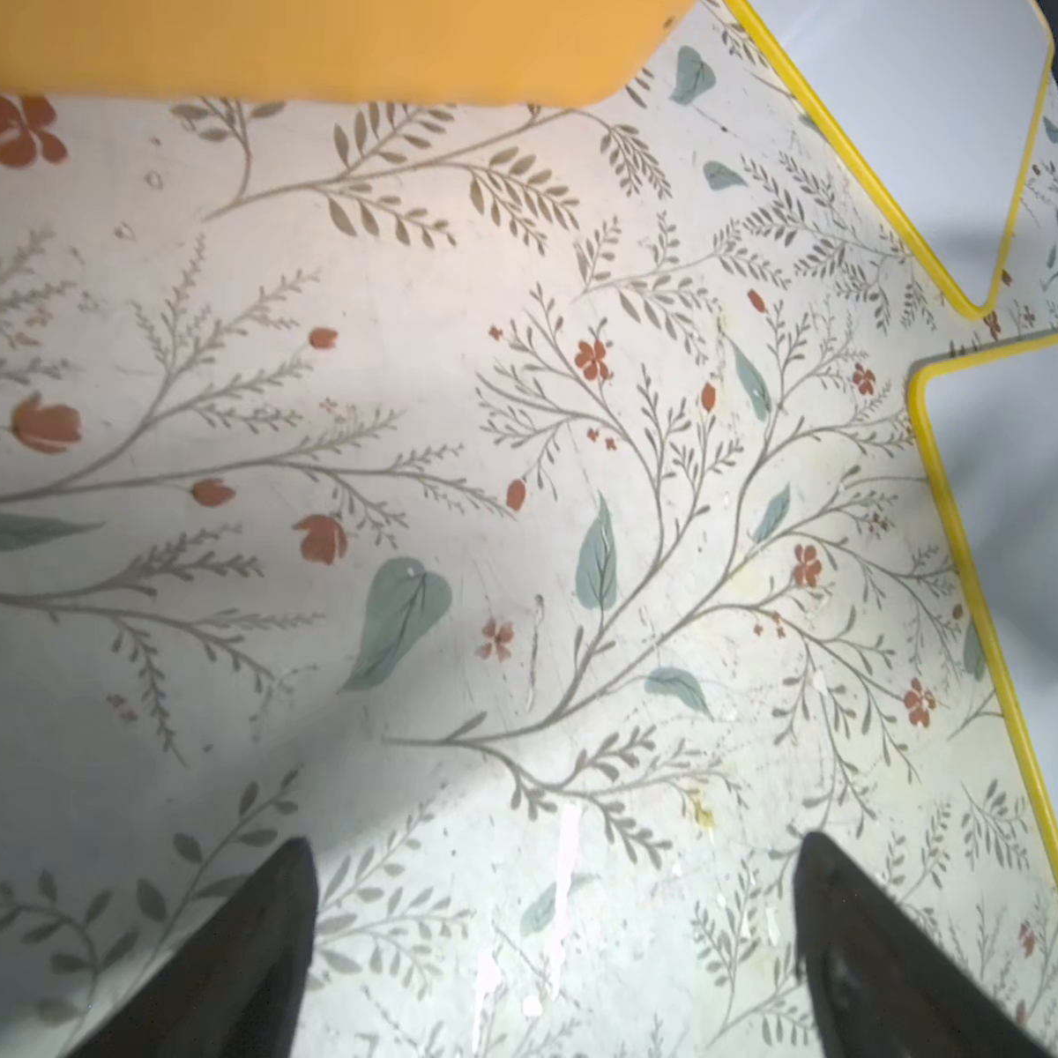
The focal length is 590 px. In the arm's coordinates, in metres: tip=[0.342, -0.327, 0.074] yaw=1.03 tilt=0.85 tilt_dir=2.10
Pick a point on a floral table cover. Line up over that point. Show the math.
Floral table cover: pixel (301, 468)
Going straight down, the gripper lands at: (442, 808)
Offset right in the image ≈ -0.038 m
Offset up in the image ≈ 0.074 m
Image right, in the arm's axes = (cos(yaw), sin(yaw)) = (cos(1.03), sin(1.03)) = (0.515, 0.857)
Image up, in the arm's axes = (-sin(yaw), cos(yaw)) = (-0.857, 0.515)
Move = offset right * image right + offset up * image up = -0.038 * (0.515, 0.857) + 0.074 * (-0.857, 0.515) = (-0.083, 0.006) m
Target = tip + move = (0.342, -0.327) + (-0.083, 0.006) = (0.259, -0.321) m
Distance to move = sqrt((-0.083)^2 + 0.006^2) = 0.083 m
Lined up before the move (within 0.02 m)? 0.083 >= 0.02, so no
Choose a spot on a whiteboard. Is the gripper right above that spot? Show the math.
Whiteboard: pixel (1013, 413)
Going straight down, the gripper lands at: (442, 808)
Offset right in the image ≈ 0.298 m
Offset up in the image ≈ 0.156 m
Image right, in the arm's axes = (cos(yaw), sin(yaw)) = (cos(1.03), sin(1.03)) = (0.515, 0.857)
Image up, in the arm's axes = (-sin(yaw), cos(yaw)) = (-0.857, 0.515)
Move = offset right * image right + offset up * image up = 0.298 * (0.515, 0.857) + 0.156 * (-0.857, 0.515) = (0.020, 0.336) m
Target = tip + move = (0.342, -0.327) + (0.020, 0.336) = (0.362, 0.009) m
Distance to move = sqrt(0.020^2 + 0.336^2) = 0.337 m
Lined up (within 0.02 m)? 0.337 >= 0.02, so no
